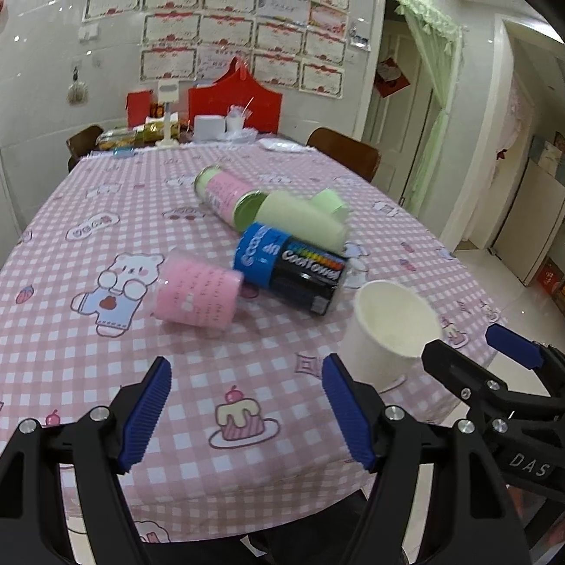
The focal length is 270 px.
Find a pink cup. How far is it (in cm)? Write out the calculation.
Location: (195, 293)
Edge pixels: (157, 284), (236, 299)
Size in pixels = sqrt((236 - 157)^2 + (299 - 284)^2) = 80 px
Actual size ≈ 6.6 cm
Depth = focal length * actual size / size in pixels = 270 * 6.6 / 80 = 22.3 cm
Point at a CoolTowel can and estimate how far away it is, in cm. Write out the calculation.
Location: (307, 275)
Edge pixels: (237, 246), (339, 289)
Size in pixels = sqrt((339 - 237)^2 + (289 - 246)^2) = 111 px
Actual size ≈ 10.8 cm
Depth = focal length * actual size / size in pixels = 270 * 10.8 / 111 = 26.3 cm
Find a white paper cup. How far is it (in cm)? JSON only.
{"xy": [391, 326], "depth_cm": 19.9}
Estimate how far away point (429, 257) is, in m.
0.41
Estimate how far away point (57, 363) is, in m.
0.20
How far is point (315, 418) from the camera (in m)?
0.19
